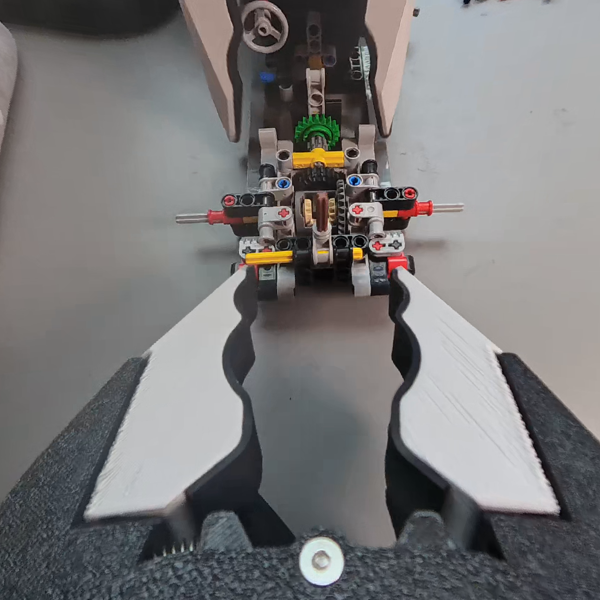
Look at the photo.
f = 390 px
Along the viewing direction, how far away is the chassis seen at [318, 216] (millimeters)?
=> 160 mm
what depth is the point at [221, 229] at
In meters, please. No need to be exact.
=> 0.21 m
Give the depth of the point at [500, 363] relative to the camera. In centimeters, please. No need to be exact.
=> 9 cm
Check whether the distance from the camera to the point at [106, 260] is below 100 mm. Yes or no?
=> no
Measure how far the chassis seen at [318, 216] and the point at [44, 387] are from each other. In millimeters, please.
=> 141 mm
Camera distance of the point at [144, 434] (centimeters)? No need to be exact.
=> 7 cm
